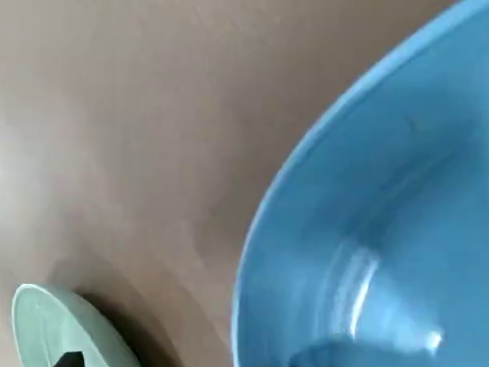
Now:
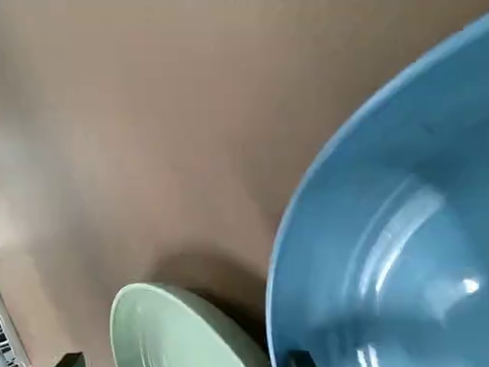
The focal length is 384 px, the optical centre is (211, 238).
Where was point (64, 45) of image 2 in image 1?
out of view
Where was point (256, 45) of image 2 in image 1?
[105, 103]
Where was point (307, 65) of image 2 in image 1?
[135, 123]
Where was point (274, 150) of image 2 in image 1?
[122, 183]
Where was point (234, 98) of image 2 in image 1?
[95, 139]
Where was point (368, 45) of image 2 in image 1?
[166, 116]
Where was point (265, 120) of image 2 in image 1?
[115, 159]
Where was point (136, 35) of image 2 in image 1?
[28, 75]
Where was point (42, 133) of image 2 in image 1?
out of view
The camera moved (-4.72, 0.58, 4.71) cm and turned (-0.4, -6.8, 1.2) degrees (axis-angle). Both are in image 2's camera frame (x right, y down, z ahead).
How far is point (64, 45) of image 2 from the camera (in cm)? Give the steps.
In image 1: out of view, so can't triangulate
Depth by eye ≈ 26.3 cm
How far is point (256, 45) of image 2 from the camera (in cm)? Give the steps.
In image 1: (105, 103)
Lens distortion: small
Without the rotation = (105, 103) rotated by (0.4, 6.8, -1.2) degrees = (150, 105)
Parallax in x = 150 - 256 = -106 px
Pixels from centre = 150 - 211 = -61 px
Depth = (focal length × move right - pixels from centre × move ahead) / parallax = (384 × (-4.72) - (-61) × 4.71) / (-106) = (-1812.48 - (-287.31)) / (-106) = -1525.17 / (-106) = 14.4 cm
